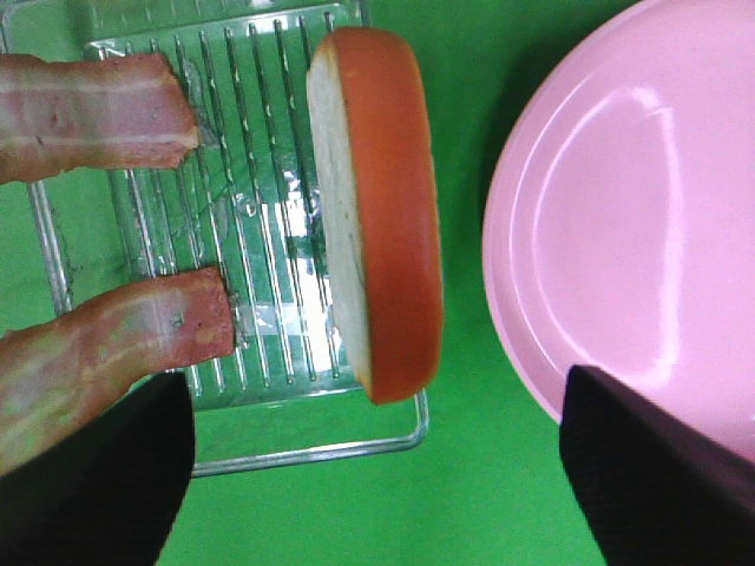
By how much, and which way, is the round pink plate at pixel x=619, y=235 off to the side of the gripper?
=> From here, 10.9cm right.
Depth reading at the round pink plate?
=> Close to 25.5cm.
